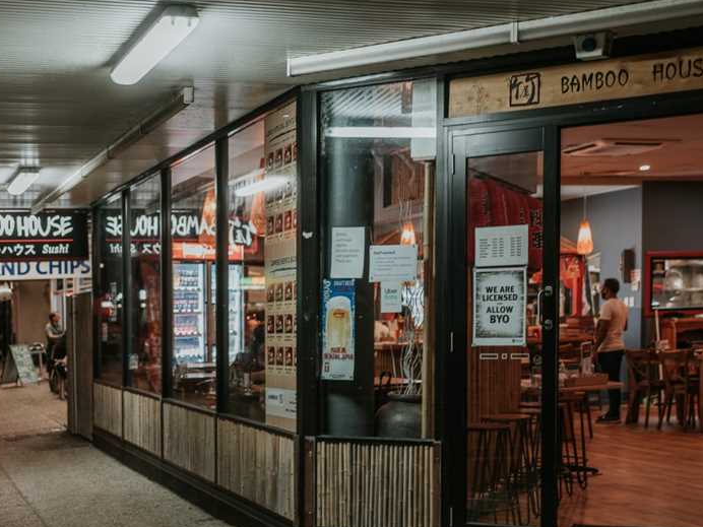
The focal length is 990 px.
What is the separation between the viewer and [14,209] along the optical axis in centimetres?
1352

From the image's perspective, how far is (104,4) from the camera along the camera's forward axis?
16.7ft

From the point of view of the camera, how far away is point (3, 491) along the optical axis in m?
9.62

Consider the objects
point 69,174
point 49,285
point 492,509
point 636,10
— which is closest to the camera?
point 636,10

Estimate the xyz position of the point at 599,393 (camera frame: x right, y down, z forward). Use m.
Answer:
(3.62, 1.89, 14.30)

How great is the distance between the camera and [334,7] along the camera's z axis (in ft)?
16.9

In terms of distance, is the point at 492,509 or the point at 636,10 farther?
the point at 492,509

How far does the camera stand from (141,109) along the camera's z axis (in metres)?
7.81

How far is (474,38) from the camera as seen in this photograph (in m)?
5.58

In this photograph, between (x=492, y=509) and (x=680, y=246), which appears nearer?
(x=492, y=509)

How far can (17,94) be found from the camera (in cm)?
720

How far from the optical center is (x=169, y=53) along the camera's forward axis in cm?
589

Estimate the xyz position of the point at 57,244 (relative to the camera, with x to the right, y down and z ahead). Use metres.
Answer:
(-4.00, -0.26, 13.57)

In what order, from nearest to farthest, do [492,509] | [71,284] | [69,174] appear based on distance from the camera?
[492,509] → [69,174] → [71,284]

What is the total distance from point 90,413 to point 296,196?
24.6ft

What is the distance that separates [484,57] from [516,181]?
79cm

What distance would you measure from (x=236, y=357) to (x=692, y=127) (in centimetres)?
549

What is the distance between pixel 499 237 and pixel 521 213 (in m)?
0.20

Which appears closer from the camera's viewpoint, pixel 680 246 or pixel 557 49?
pixel 557 49

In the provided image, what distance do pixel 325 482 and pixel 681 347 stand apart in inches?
398

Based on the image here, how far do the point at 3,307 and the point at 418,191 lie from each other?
36.2 meters

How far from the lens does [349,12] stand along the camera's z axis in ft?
17.2

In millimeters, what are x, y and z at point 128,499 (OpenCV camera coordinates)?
(-2063, 2182, 9232)
